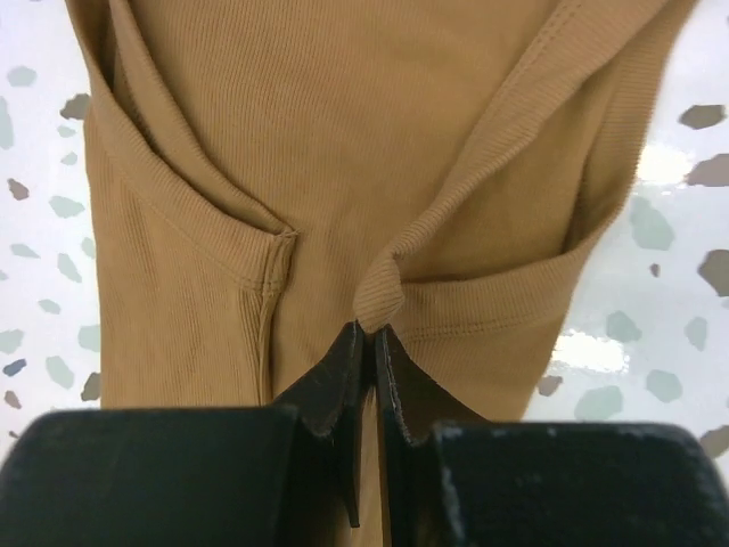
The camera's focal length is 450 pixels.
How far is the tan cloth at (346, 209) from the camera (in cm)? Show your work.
True size ≈ 21.1 cm
Edges: (92, 209), (617, 209)
Size in pixels = 617 − 92 = 525 px
Distance from the camera = focal length × true size ÷ size in pixels = 450 × 21.1 ÷ 525 = 18.1 cm
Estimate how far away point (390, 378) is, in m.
0.095
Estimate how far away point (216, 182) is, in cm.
17.7
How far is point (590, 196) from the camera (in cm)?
16.1
